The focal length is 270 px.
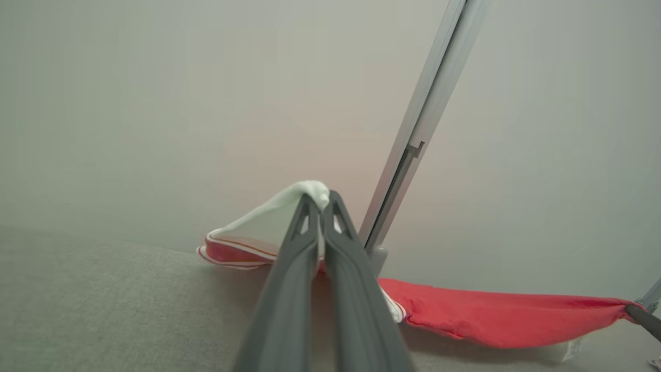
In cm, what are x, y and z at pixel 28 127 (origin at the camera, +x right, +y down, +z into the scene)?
(-51.0, -9.9, 41.6)

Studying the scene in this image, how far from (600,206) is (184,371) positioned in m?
0.95

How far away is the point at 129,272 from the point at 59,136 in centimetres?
37.4

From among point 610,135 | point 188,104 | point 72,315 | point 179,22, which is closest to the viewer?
point 72,315

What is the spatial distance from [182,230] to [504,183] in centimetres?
71.1

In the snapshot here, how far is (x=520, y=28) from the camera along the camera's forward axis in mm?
475

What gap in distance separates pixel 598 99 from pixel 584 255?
45.5 cm

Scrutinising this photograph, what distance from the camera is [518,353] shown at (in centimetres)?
27.1

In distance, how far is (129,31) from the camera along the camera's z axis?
0.39 meters

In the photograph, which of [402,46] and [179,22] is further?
[402,46]

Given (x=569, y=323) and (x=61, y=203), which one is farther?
(x=61, y=203)

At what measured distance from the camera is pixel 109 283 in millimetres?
222

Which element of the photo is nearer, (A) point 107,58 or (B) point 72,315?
(B) point 72,315

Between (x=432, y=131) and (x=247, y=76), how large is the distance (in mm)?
364

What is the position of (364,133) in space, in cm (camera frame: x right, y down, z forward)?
(6.5, -10.2, 51.2)

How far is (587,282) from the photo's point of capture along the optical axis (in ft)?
2.60

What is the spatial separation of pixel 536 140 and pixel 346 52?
1.506 ft

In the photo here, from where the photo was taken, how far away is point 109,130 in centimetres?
43.9

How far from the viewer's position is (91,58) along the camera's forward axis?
392 mm

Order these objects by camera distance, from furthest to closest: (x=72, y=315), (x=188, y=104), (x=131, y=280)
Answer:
(x=188, y=104) → (x=131, y=280) → (x=72, y=315)

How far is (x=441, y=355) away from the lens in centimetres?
24.5

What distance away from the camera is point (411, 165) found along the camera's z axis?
1.851 ft

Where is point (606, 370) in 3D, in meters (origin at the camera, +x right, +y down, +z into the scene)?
(0.305, 0.204, 0.277)
